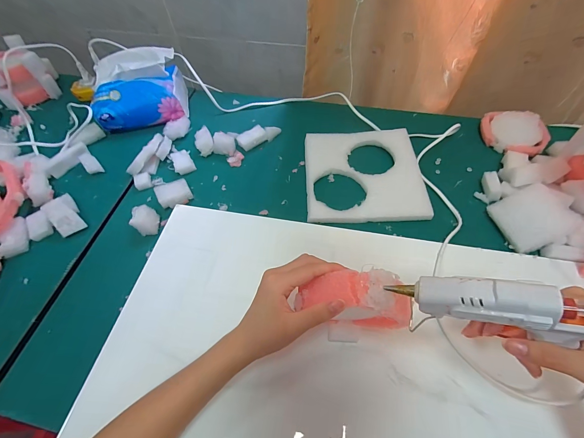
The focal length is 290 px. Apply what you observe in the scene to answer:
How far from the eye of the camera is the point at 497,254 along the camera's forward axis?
0.381 m

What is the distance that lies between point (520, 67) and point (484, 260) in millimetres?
451

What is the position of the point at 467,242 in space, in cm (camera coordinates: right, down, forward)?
(23.7, 3.2, 39.5)

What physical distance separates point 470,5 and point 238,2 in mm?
422

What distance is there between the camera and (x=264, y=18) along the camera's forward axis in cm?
60.7

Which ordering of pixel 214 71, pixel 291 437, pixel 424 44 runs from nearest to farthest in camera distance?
pixel 291 437, pixel 424 44, pixel 214 71

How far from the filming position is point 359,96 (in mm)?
689

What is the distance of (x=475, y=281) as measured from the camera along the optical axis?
7.69 inches

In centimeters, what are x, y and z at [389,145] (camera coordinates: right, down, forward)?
(16.4, -12.3, 49.2)

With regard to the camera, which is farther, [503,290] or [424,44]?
[424,44]

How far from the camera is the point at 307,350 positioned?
0.321 metres

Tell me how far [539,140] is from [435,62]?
0.721 ft

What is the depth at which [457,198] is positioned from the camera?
1.465 ft

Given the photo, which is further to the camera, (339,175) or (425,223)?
(339,175)

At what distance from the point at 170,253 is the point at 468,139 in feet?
1.726

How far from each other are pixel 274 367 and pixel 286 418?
0.047m

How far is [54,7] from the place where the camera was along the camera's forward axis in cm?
73.6

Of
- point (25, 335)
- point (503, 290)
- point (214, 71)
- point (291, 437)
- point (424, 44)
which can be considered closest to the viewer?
point (503, 290)

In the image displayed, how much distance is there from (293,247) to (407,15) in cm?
46.4

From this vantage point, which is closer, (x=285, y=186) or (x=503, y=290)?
(x=503, y=290)

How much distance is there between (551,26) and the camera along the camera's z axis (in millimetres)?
521

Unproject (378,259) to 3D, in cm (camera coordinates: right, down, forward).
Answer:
(11.8, 5.6, 40.2)

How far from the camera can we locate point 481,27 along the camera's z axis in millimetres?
459
